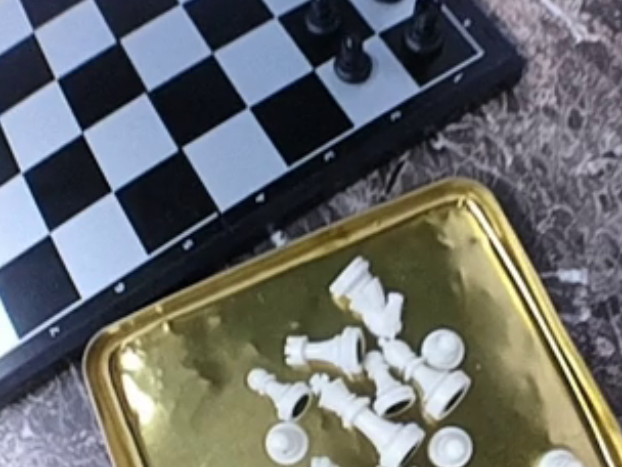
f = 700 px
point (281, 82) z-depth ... 11 in
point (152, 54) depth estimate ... 12 in
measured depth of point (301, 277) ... 11 in
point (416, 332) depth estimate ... 10 in
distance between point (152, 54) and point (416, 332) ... 6 in
